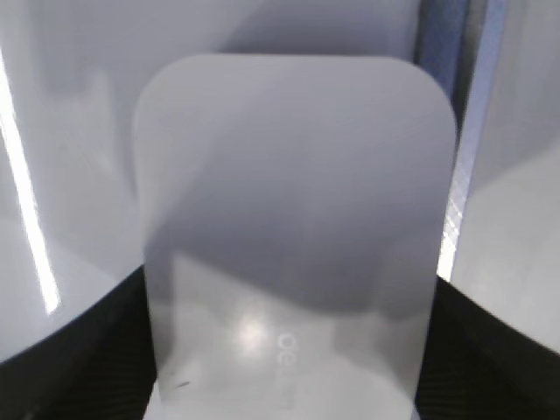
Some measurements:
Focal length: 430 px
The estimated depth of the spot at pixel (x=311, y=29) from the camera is 4.1in.
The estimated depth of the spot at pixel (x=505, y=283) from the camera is 5.6in.
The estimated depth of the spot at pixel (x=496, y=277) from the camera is 5.5in.
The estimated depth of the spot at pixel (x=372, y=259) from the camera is 3.6in.
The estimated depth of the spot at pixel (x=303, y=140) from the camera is 3.3in.
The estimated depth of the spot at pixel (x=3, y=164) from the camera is 4.8in.
